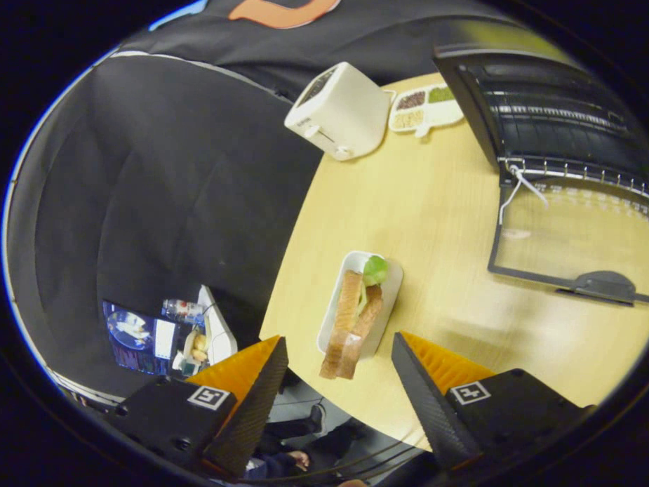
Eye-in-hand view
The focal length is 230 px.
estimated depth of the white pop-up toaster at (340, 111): 326 millimeters.
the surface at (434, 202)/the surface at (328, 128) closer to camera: The surface at (434, 202).
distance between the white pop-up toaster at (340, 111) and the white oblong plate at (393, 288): 340 millimeters.
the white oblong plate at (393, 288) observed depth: 290 millimeters.
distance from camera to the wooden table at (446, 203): 284 millimeters.
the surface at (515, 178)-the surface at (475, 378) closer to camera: The surface at (475, 378).
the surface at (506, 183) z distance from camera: 203 millimeters.
